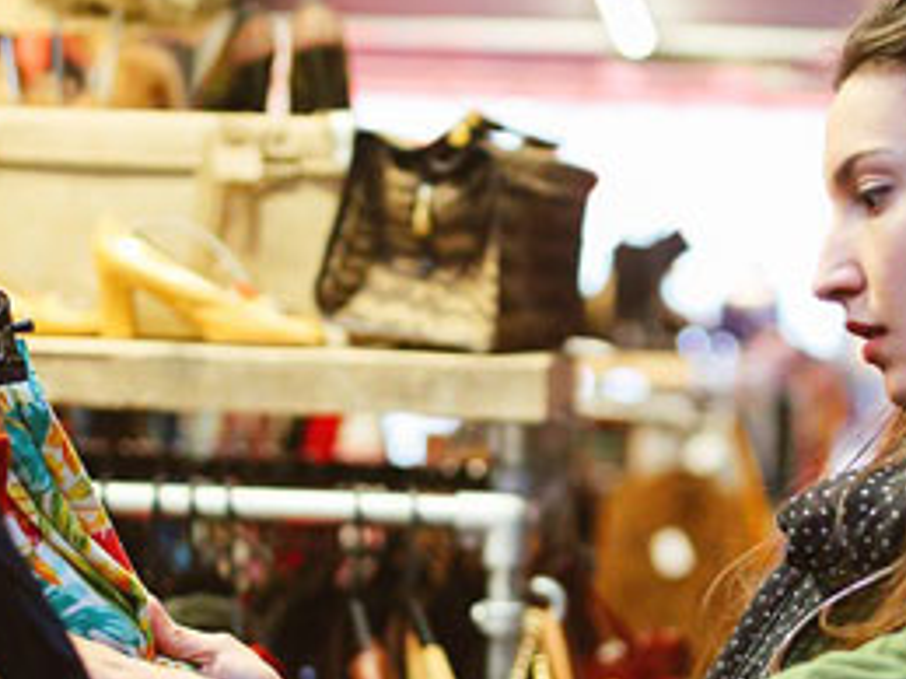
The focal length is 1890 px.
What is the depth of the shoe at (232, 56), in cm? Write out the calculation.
Edges: (237, 10), (236, 112)
Physical size across the line of sight ≈ 13.9 cm
Size in the image = √((237 - 236)² + (112 - 10)²) = 102 px
Depth = focal length × physical size / size in the image = 1890 × 13.9 / 102 = 257.6 cm
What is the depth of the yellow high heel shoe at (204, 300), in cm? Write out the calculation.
Edges: (98, 312), (325, 328)
Physical size across the line of sight ≈ 24.8 cm
Size in the image = √((325 - 98)² + (328 - 312)²) = 228 px
Depth = focal length × physical size / size in the image = 1890 × 24.8 / 228 = 205.6 cm
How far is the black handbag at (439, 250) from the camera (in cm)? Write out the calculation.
Edges: (324, 243), (583, 241)
Physical size across the line of sight ≈ 29.7 cm
Size in the image = √((583 - 324)² + (243 - 241)²) = 259 px
Depth = focal length × physical size / size in the image = 1890 × 29.7 / 259 = 216.7 cm
